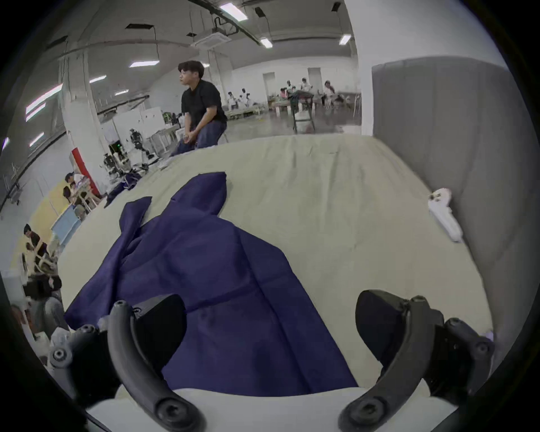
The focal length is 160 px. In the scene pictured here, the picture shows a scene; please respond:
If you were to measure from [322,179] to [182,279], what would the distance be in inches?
13.68

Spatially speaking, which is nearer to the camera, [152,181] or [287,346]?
[287,346]

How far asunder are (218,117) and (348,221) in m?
1.51

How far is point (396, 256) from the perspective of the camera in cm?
18.2

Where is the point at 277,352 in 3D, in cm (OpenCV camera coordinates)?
(0.7, 13.9, 12.5)

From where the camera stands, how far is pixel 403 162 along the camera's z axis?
368mm

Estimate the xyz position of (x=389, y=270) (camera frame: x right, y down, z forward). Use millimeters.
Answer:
(163, 74, 170)

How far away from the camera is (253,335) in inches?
5.63

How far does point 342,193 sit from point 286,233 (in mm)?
152

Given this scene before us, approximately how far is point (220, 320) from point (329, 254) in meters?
0.17

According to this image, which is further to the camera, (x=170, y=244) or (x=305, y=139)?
(x=305, y=139)

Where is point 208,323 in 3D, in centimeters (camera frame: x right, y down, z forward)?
(-7.5, 13.1, 15.9)

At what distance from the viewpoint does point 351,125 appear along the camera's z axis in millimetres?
2637

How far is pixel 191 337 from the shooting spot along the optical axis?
0.489 ft

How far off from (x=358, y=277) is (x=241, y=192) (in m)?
0.30

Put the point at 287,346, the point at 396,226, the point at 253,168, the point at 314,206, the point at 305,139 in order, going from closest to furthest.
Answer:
the point at 287,346 → the point at 396,226 → the point at 314,206 → the point at 253,168 → the point at 305,139

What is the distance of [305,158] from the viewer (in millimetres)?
464

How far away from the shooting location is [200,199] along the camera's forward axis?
0.34 meters

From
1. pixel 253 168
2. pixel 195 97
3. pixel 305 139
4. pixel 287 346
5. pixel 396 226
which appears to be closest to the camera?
pixel 287 346

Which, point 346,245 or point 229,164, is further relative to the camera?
point 229,164

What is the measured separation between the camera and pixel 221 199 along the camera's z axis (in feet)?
1.19

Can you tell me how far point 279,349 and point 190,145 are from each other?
158.8cm

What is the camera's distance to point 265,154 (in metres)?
0.55
